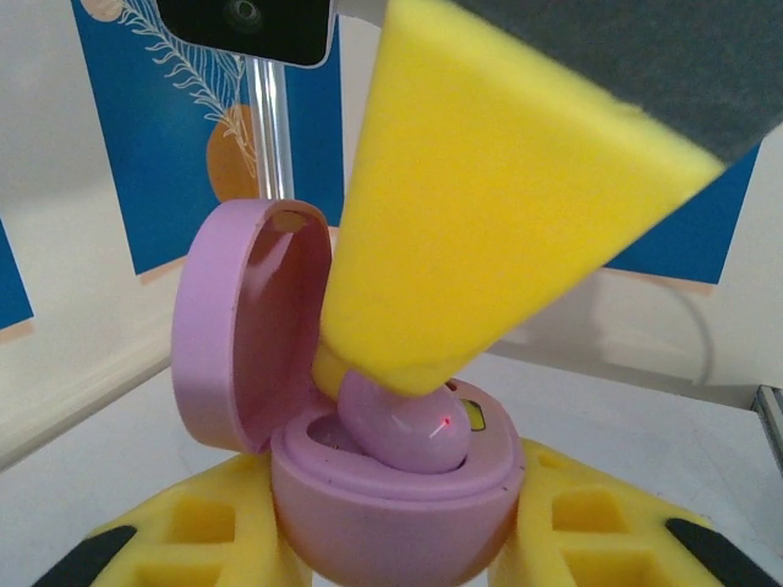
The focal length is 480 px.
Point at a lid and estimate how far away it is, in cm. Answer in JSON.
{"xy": [237, 286], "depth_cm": 5.9}
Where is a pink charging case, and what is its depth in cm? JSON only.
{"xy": [368, 522], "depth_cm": 5.8}
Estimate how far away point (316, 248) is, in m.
0.099
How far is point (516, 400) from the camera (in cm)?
57.9
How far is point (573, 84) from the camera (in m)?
0.040
